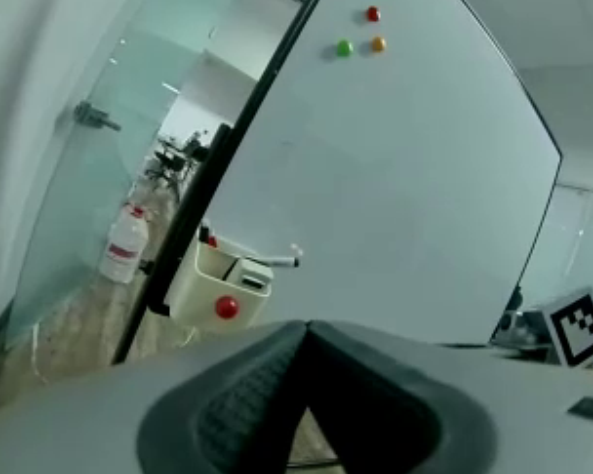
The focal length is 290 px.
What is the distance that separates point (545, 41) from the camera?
218.5cm

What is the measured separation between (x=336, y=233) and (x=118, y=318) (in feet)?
5.15

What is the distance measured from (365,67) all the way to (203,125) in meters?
3.52

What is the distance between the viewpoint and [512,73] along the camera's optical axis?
657 millimetres

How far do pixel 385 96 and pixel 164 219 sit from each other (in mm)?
3282

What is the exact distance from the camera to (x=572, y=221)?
237.9 centimetres

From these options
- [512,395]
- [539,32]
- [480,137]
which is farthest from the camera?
[539,32]

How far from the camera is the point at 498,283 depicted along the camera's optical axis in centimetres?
92.3

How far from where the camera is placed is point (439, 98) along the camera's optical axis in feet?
1.86

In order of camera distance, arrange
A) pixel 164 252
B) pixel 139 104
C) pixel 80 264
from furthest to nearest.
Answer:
pixel 80 264
pixel 139 104
pixel 164 252

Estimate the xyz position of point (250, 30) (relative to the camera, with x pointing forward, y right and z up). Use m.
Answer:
(3.118, -0.605, 2.600)

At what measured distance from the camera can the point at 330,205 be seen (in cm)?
53.9

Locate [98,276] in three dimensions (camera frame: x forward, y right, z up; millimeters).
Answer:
(1762, -1290, -300)

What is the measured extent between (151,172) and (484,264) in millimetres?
4010

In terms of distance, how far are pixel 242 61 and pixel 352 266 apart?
3549mm

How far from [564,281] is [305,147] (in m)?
3.33

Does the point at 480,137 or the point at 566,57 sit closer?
the point at 480,137

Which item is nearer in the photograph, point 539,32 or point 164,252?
point 164,252

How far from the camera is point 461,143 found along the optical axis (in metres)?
0.64

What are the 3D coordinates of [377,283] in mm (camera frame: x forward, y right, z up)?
(655, 179, -108)

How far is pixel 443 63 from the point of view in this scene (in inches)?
21.36

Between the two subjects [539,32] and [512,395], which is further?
[539,32]

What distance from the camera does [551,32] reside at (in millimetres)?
2013
